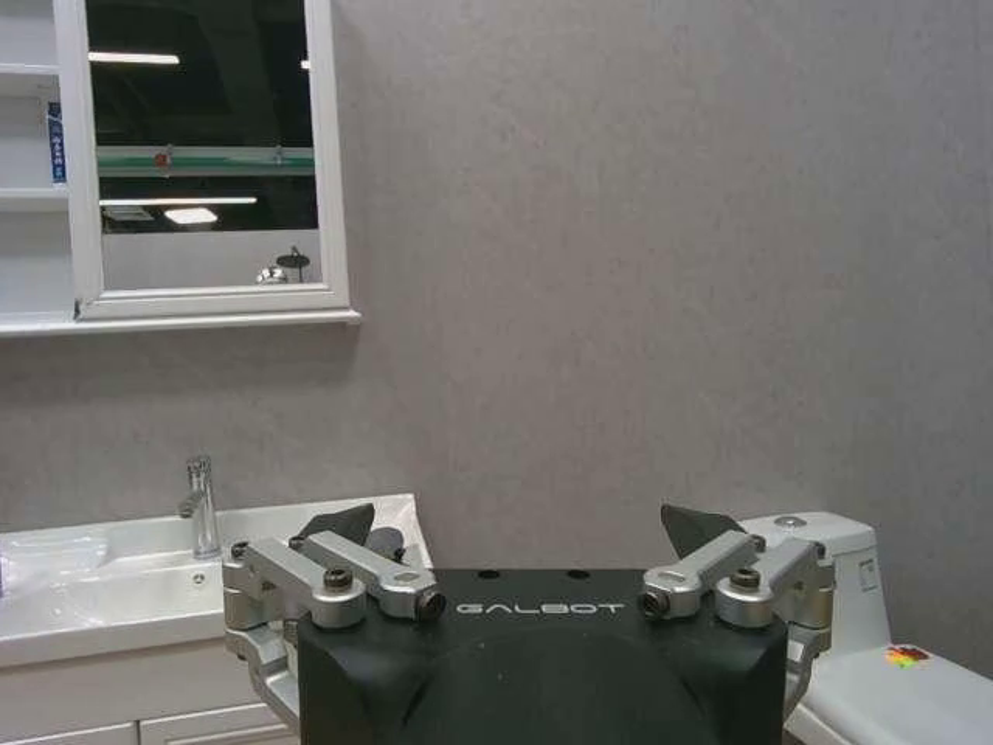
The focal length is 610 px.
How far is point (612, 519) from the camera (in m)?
1.397
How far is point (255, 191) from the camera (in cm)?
116.4
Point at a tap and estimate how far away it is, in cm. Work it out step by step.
Location: (197, 505)
Edges: (191, 458), (203, 558)
Apparent size = √((203 − 191)² + (558 − 458)²) = 101 px
True size ≈ 19.6 cm
Distance from the camera = focal length × true size / apparent size = 610 × 19.6 / 101 = 118.4 cm
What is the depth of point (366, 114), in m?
1.283
